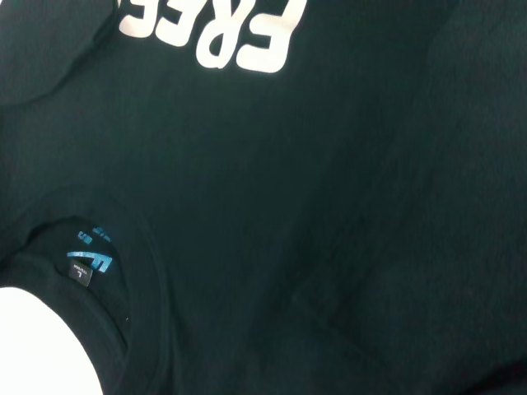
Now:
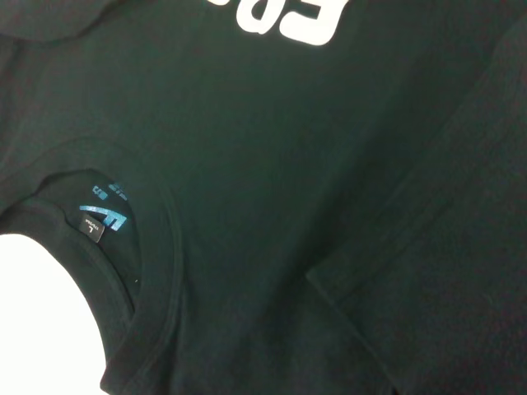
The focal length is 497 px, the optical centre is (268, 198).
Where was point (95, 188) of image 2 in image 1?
[80, 233]
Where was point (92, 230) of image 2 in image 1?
[81, 274]
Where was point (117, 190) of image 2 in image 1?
[101, 233]
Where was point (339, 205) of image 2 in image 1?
[309, 221]
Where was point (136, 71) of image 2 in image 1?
[108, 117]
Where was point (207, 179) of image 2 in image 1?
[185, 212]
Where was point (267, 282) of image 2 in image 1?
[250, 304]
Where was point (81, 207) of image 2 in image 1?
[68, 254]
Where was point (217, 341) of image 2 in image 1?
[209, 369]
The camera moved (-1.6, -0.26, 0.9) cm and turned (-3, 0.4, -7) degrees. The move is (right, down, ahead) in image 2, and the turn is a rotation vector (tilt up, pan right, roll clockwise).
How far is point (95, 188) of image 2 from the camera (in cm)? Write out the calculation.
In image 1: (80, 233)
Lens distortion: small
With the camera's turn undone = (80, 233) rotated by (3, -0.4, 7) degrees = (75, 184)
Disparity in x = 75 - 95 = -20 px
Pixels from centre = 75 - 268 = -193 px
Depth = (focal length · move right - pixels from centre · move ahead) / disparity = (497 · (-1.6) - (-193) · 0.9) / (-20) = (-795.2 - (-173.7)) / (-20) = -621.5 / (-20) = 31.1 cm
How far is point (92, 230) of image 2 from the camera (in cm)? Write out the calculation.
In image 1: (81, 274)
Lens distortion: small
With the camera's turn undone = (81, 274) rotated by (3, -0.4, 7) degrees = (72, 224)
Disparity in x = 72 - 92 = -20 px
Pixels from centre = 72 - 268 = -196 px
Depth = (focal length · move right - pixels from centre · move ahead) / disparity = (497 · (-1.6) - (-196) · 0.9) / (-20) = (-795.2 - (-176.4)) / (-20) = -618.8 / (-20) = 30.9 cm
